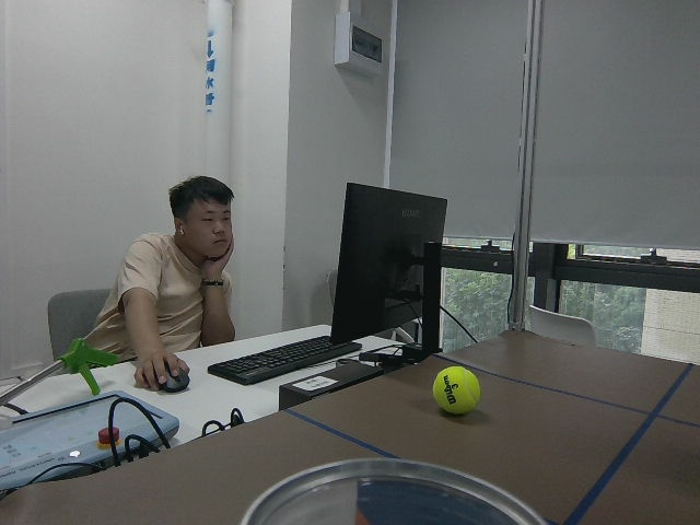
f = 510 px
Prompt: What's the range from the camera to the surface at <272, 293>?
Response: 2.40 meters

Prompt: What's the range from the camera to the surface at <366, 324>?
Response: 1.08 meters

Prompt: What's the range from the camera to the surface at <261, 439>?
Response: 0.64 meters

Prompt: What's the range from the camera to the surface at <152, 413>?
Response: 0.88 meters

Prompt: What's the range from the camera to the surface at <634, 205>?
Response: 2.20 meters

